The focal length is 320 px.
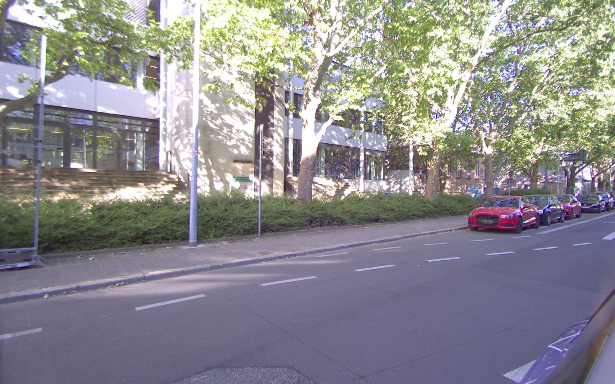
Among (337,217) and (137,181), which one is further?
(137,181)

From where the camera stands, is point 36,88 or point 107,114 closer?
point 36,88

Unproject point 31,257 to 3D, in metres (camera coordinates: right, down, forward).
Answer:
(-4.92, 1.20, 5.76)

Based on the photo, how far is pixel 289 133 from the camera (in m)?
21.5

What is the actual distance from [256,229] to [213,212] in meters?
1.36

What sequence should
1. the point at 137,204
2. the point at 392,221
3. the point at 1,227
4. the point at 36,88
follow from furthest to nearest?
1. the point at 392,221
2. the point at 137,204
3. the point at 36,88
4. the point at 1,227

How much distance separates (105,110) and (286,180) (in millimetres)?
11203

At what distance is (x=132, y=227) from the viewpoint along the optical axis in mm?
7454

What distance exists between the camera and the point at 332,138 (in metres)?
29.3

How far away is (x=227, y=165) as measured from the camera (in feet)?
57.3

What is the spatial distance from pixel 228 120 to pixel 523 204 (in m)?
14.4

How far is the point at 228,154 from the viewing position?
17486 millimetres

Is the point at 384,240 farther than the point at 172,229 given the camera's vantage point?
Yes

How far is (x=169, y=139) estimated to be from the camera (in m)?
17.2

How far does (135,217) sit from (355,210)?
7859mm

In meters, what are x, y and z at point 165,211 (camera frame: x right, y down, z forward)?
(-3.65, 0.60, 8.43)

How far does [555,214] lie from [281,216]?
14.0 metres

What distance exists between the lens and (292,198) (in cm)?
1231

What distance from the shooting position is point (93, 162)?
17.8 metres

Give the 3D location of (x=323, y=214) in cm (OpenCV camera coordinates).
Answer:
(70, 88, 1114)

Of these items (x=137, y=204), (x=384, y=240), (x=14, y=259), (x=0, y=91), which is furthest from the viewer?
(x=0, y=91)

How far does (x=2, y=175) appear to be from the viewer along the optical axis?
1183cm

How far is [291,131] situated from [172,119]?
7.64 m
